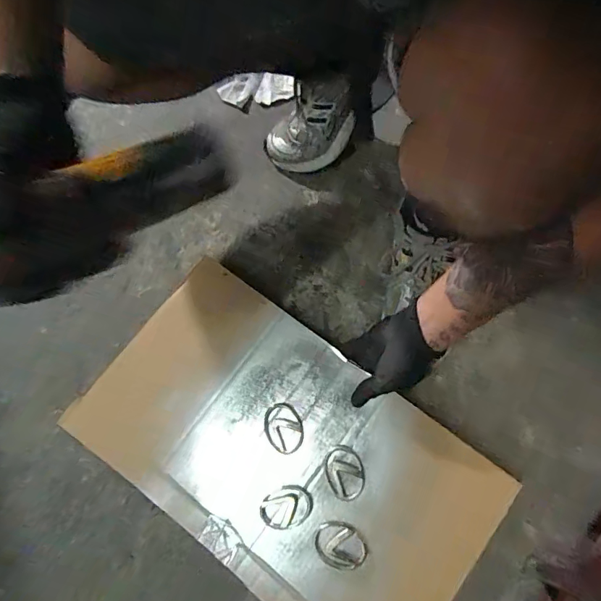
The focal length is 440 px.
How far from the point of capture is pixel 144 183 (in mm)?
291

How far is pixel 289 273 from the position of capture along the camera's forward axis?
679 mm

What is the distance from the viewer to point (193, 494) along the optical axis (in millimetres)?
563

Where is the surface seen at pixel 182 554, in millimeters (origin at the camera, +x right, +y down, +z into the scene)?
(-145, 312, 546)

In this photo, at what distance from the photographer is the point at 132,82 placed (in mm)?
494

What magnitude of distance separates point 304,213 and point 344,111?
167 millimetres

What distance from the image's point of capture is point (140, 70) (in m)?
0.497

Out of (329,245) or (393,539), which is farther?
(329,245)

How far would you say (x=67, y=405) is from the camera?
1.995 ft

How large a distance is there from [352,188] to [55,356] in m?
0.519

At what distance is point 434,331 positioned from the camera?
480 mm

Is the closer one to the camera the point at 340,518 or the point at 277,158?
the point at 340,518

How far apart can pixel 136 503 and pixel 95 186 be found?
0.445 metres

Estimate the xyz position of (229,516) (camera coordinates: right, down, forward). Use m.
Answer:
(-0.088, 0.269, 0.552)

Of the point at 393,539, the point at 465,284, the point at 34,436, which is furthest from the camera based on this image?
the point at 34,436

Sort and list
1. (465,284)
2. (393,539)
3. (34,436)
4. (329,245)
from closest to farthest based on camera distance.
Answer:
(465,284)
(393,539)
(34,436)
(329,245)

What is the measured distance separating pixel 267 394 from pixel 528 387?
0.353 metres

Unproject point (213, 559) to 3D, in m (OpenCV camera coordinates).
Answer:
(-0.106, 0.316, 0.542)

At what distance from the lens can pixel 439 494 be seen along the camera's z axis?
539mm

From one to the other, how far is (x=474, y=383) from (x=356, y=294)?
0.208m

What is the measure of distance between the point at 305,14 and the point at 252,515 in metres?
0.652

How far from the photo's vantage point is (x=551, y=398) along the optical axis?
0.595 meters
